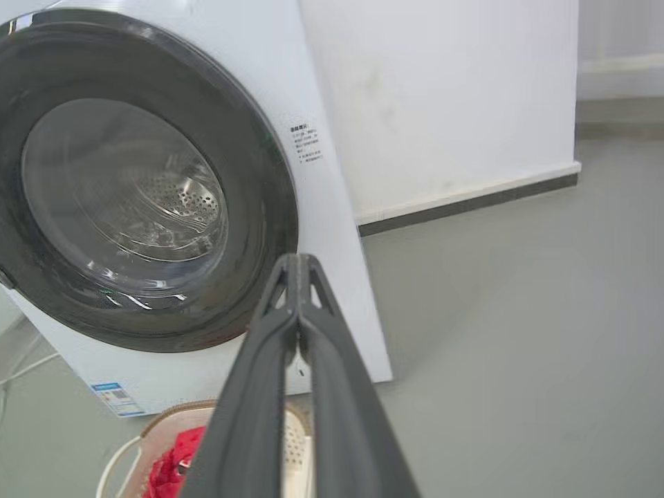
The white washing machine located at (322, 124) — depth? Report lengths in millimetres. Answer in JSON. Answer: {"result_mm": 408}
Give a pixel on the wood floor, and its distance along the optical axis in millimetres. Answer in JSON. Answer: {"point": null, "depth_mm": null}
